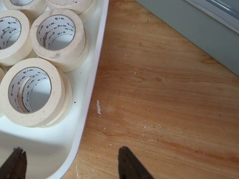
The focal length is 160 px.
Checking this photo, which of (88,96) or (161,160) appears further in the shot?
(161,160)

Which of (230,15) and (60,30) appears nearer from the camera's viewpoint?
(230,15)

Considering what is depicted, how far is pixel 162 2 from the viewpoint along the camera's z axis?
0.352 m

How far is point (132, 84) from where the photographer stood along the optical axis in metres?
0.365

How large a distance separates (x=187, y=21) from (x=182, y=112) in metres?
0.162

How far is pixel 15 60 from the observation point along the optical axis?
288mm

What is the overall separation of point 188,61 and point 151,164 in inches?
8.18

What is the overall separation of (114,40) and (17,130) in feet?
0.938

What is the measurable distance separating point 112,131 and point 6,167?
0.269 meters

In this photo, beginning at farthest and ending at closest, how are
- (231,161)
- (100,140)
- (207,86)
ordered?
(207,86) > (231,161) > (100,140)

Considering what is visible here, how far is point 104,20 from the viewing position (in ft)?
0.955

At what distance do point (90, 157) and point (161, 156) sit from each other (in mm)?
125

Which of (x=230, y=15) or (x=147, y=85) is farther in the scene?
(x=147, y=85)

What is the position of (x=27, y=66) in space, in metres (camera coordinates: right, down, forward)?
(-0.169, -0.038, 0.266)

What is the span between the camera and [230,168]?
0.347 metres

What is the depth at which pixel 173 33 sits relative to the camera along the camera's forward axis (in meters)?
0.408

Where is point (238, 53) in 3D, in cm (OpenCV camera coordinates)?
(18.8, -6.1, 33.4)

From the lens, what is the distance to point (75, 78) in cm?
34.8

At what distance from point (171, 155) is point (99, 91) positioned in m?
0.162

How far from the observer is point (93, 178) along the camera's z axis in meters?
0.310

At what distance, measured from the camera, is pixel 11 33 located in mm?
344

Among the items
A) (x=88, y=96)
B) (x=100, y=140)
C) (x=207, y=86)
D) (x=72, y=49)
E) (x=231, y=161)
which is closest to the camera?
(x=88, y=96)

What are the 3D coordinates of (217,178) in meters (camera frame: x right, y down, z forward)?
(0.146, 0.128, 0.340)
